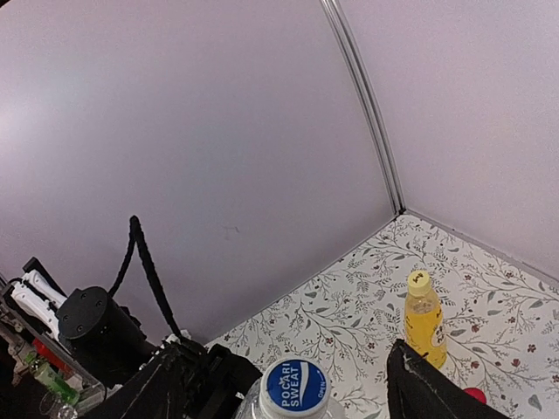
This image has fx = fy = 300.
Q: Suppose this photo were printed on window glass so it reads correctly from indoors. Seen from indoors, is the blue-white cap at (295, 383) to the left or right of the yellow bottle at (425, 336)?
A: Left
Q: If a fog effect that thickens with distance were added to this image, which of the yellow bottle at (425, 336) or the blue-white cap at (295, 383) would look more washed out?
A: The yellow bottle
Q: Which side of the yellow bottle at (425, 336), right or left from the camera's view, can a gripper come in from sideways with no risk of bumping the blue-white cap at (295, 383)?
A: Right
